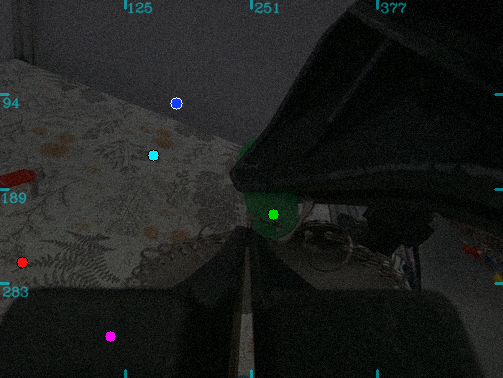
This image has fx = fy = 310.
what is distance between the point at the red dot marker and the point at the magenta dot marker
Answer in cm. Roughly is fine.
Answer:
36 cm
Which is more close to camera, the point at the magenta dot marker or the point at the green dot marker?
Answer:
the point at the magenta dot marker
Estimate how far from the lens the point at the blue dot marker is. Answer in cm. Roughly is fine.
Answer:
72 cm
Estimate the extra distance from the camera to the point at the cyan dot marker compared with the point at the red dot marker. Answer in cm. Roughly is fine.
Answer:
23 cm
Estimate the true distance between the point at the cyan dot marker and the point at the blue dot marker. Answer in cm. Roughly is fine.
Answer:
23 cm
